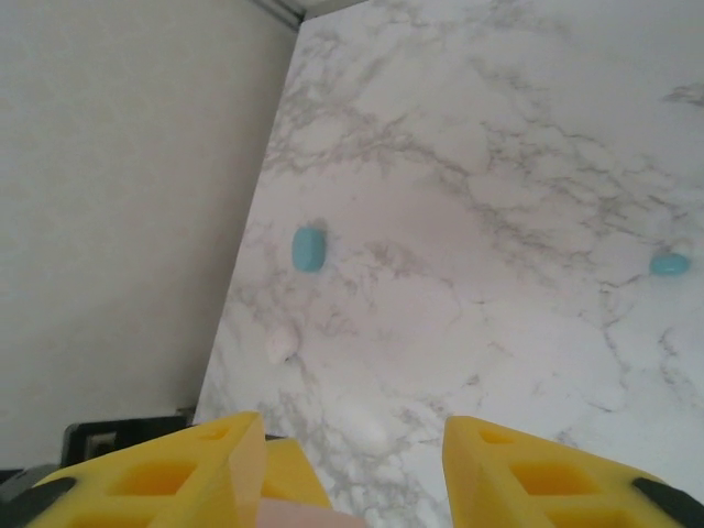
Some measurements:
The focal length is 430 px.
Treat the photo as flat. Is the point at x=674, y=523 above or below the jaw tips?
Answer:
below
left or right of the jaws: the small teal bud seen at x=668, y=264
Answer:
right
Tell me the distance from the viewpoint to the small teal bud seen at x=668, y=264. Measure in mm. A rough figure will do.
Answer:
293
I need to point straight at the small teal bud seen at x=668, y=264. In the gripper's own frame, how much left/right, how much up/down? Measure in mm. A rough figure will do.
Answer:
right: 215, down: 56
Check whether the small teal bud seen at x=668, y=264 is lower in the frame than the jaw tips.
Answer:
no
